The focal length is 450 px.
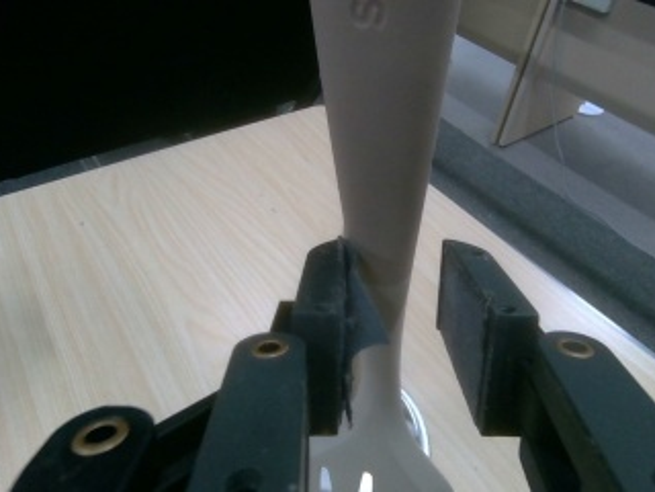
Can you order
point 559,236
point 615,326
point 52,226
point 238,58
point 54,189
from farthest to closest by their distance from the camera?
point 559,236 > point 238,58 > point 54,189 > point 52,226 > point 615,326

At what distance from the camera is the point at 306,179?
590 millimetres

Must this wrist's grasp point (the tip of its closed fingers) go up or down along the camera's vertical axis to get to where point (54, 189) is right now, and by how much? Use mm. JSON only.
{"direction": "up", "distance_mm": 76}

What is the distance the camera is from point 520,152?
200.8cm

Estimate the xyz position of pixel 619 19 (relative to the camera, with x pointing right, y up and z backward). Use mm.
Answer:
(987, 766, -1439)

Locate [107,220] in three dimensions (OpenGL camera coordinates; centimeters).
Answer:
(-24.9, 2.9, -51.9)

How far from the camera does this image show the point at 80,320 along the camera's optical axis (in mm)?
427

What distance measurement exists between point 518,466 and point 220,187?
0.443 m

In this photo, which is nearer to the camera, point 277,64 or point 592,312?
point 592,312

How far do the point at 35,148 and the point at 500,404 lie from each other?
1030mm

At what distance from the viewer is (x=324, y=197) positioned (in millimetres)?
566

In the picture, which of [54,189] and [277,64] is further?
[277,64]

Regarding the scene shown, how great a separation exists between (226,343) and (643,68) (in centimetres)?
169.4

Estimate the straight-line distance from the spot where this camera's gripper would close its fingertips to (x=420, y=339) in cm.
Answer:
34.3

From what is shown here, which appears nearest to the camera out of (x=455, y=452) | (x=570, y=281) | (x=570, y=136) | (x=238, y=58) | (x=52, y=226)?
(x=455, y=452)

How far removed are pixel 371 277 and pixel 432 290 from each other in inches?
15.66

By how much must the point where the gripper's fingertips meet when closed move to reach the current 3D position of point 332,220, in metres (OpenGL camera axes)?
(-0.008, 0.040, -0.428)

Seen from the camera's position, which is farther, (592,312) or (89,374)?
(592,312)

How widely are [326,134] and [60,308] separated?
409 millimetres

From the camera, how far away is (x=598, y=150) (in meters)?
2.070

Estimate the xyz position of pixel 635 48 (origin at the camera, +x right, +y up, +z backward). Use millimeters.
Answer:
(1042, 669, -1434)

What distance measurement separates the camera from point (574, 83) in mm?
1656

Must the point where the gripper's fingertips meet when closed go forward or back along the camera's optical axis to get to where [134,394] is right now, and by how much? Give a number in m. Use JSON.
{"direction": "forward", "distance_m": 0.270}

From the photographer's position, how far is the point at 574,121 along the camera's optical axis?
7.319ft

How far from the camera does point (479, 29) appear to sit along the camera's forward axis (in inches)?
74.46

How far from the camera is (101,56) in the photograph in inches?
33.33

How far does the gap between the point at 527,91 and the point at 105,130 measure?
1653 mm
